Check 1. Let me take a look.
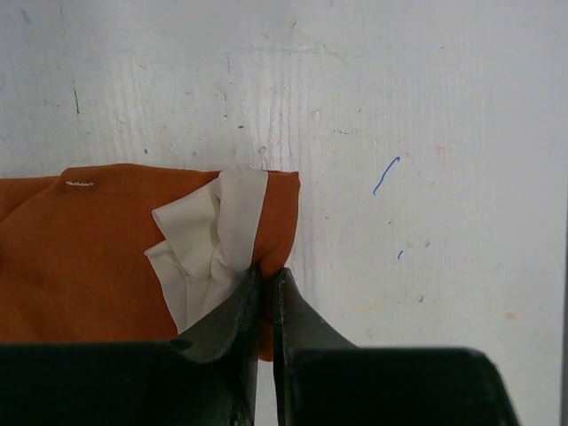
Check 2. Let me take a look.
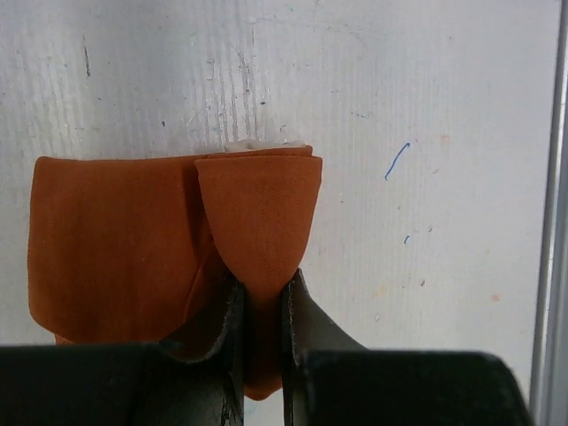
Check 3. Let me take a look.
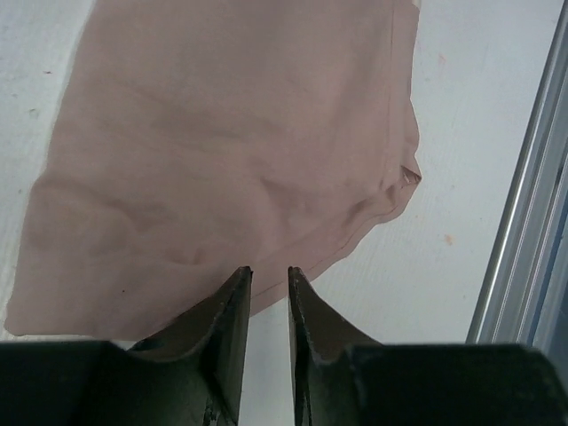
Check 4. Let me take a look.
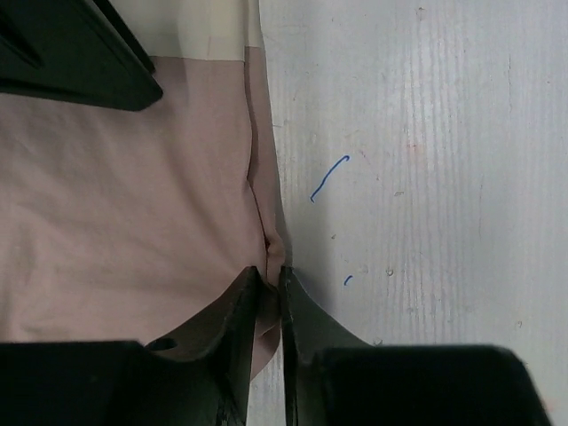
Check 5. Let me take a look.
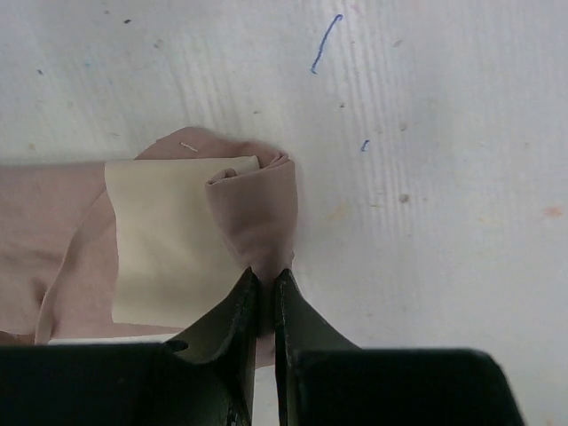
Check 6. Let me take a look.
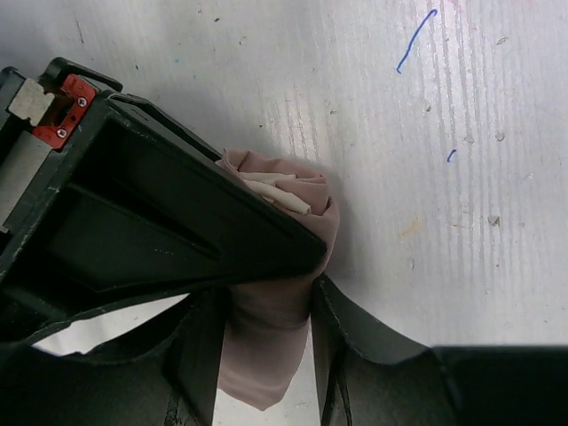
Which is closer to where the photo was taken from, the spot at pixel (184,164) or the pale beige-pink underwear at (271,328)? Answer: the spot at pixel (184,164)
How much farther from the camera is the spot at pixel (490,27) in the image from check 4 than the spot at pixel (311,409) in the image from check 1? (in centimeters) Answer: 9.9 centimeters
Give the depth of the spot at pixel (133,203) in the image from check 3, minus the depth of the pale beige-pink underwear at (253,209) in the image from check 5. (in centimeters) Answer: 2.8 centimeters
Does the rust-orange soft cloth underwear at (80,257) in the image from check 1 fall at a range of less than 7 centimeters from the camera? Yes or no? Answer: no
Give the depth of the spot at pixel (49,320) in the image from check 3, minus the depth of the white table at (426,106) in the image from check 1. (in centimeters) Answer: -3.7 centimeters
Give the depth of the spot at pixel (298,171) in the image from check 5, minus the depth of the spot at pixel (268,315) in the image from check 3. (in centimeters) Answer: -3.1 centimeters
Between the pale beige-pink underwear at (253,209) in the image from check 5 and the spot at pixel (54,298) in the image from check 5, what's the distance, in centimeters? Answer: about 11.3 centimeters
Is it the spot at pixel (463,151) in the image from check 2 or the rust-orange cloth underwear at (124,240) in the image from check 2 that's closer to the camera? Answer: the rust-orange cloth underwear at (124,240) in the image from check 2
